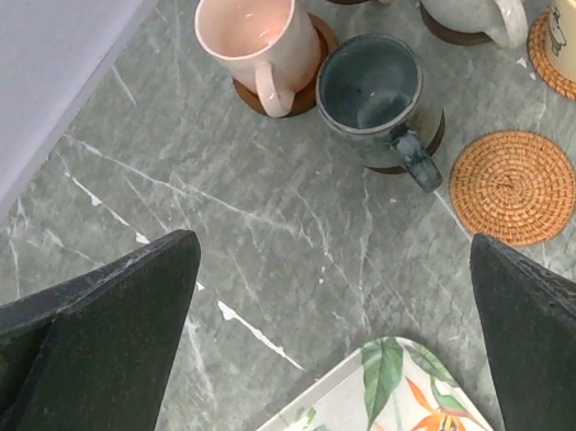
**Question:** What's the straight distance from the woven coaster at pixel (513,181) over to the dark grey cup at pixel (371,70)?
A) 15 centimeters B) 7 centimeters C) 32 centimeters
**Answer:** A

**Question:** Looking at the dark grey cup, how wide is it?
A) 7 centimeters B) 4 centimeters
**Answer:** A

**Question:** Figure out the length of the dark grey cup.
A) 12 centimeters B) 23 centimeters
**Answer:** A

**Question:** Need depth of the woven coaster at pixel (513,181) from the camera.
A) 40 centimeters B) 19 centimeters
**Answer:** A

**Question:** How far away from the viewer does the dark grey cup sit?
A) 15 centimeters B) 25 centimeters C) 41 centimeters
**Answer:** C

